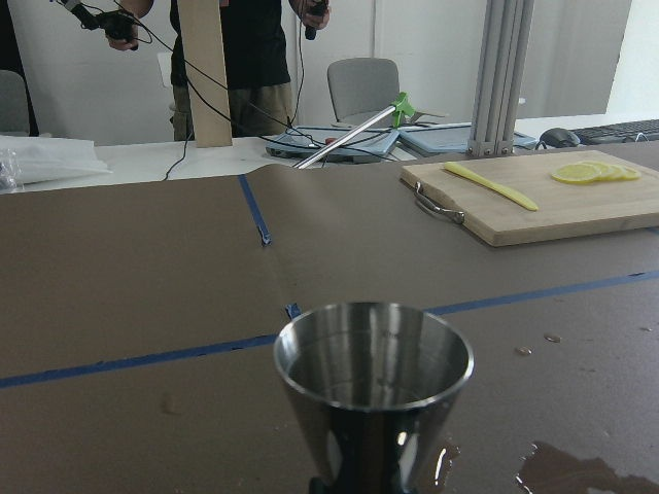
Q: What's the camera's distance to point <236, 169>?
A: approximately 107.1 centimeters
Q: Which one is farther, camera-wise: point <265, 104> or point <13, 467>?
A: point <265, 104>
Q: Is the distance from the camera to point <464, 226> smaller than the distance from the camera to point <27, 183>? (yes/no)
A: yes
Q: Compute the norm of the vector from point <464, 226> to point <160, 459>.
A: approximately 37.9 centimeters
